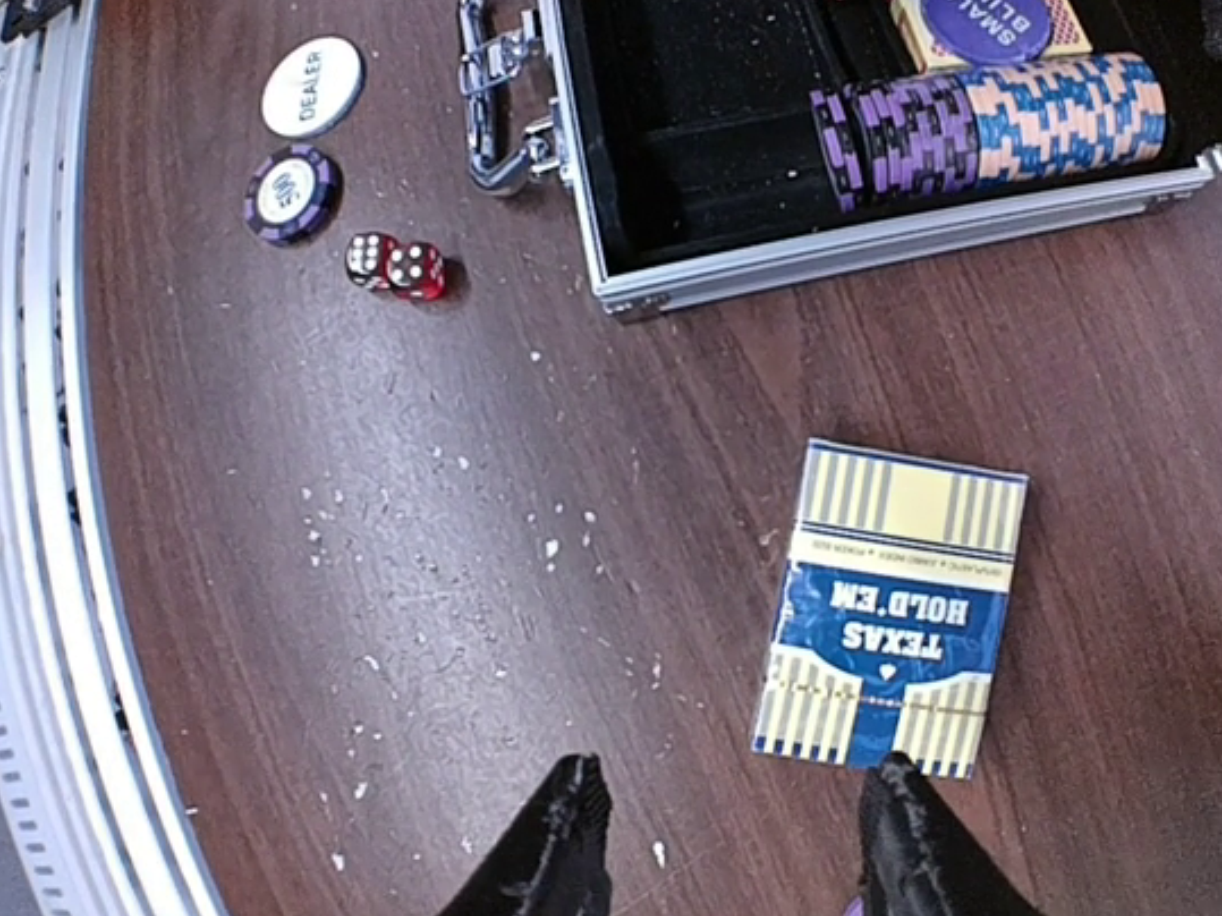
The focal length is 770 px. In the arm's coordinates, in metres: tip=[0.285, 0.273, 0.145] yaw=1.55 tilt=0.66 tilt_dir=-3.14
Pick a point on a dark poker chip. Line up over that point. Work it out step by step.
Dark poker chip: at (293, 189)
Going straight down, the gripper lands at: (740, 665)
Gap right in the picture ≈ -0.164 m
Gap up in the picture ≈ 0.164 m
Picture right, in the arm's axes = (cos(yaw), sin(yaw)) = (cos(1.55), sin(1.55)) = (0.021, 1.000)
Picture up, in the arm's axes = (-sin(yaw), cos(yaw)) = (-1.000, 0.021)
Move = gap right × picture right + gap up × picture up = -0.164 × (0.021, 1.000) + 0.164 × (-1.000, 0.021) = (-0.167, -0.161) m
Goal = tip + move = (0.285, 0.273) + (-0.167, -0.161) = (0.118, 0.112) m
Distance to move = √((-0.167)² + (-0.161)²) = 0.232 m
Already lined up (within 0.02 m)? 0.232 ≥ 0.02, so no
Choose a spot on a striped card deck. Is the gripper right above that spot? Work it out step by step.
Striped card deck: at (903, 543)
Going straight down, the gripper lands at: (740, 665)
Gap right in the picture ≈ 0.046 m
Gap up in the picture ≈ 0.036 m
Picture right, in the arm's axes = (cos(yaw), sin(yaw)) = (cos(1.55), sin(1.55)) = (0.021, 1.000)
Picture up, in the arm's axes = (-sin(yaw), cos(yaw)) = (-1.000, 0.021)
Move = gap right × picture right + gap up × picture up = 0.046 × (0.021, 1.000) + 0.036 × (-1.000, 0.021) = (-0.035, 0.047) m
Goal = tip + move = (0.285, 0.273) + (-0.035, 0.047) = (0.250, 0.320) m
Distance to move = √((-0.035)² + 0.047²) = 0.059 m
Lined up (within 0.02 m)? 0.059 ≥ 0.02, so no
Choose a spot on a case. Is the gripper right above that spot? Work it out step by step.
Case: at (688, 48)
Going straight down, the gripper lands at: (740, 665)
Gap right in the picture ≈ -0.014 m
Gap up in the picture ≈ 0.209 m
Picture right, in the arm's axes = (cos(yaw), sin(yaw)) = (cos(1.55), sin(1.55)) = (0.021, 1.000)
Picture up, in the arm's axes = (-sin(yaw), cos(yaw)) = (-1.000, 0.021)
Move = gap right × picture right + gap up × picture up = -0.014 × (0.021, 1.000) + 0.209 × (-1.000, 0.021) = (-0.209, -0.010) m
Goal = tip + move = (0.285, 0.273) + (-0.209, -0.010) = (0.076, 0.263) m
Distance to move = √((-0.209)² + (-0.010)²) = 0.209 m
Lined up (within 0.02 m)? 0.209 ≥ 0.02, so no
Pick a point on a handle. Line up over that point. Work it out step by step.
Handle: at (490, 64)
Going straight down, the gripper lands at: (740, 665)
Gap right in the picture ≈ -0.083 m
Gap up in the picture ≈ 0.199 m
Picture right, in the arm's axes = (cos(yaw), sin(yaw)) = (cos(1.55), sin(1.55)) = (0.021, 1.000)
Picture up, in the arm's axes = (-sin(yaw), cos(yaw)) = (-1.000, 0.021)
Move = gap right × picture right + gap up × picture up = -0.083 × (0.021, 1.000) + 0.199 × (-1.000, 0.021) = (-0.201, -0.079) m
Goal = tip + move = (0.285, 0.273) + (-0.201, -0.079) = (0.084, 0.194) m
Distance to move = √((-0.201)² + (-0.079)²) = 0.216 m
Already lined up (within 0.02 m)? 0.216 ≥ 0.02, so no
